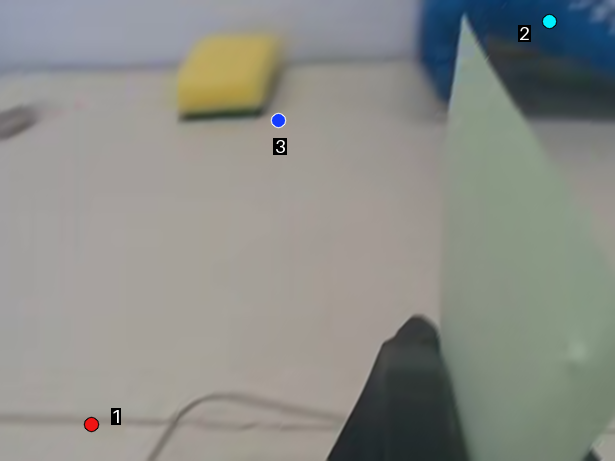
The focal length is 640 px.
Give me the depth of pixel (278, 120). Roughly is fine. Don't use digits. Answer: Five hundred thirteen millimetres
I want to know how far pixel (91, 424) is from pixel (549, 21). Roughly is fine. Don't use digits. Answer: Three hundred sixty-three millimetres
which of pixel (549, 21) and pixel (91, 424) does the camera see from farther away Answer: Pixel (549, 21)
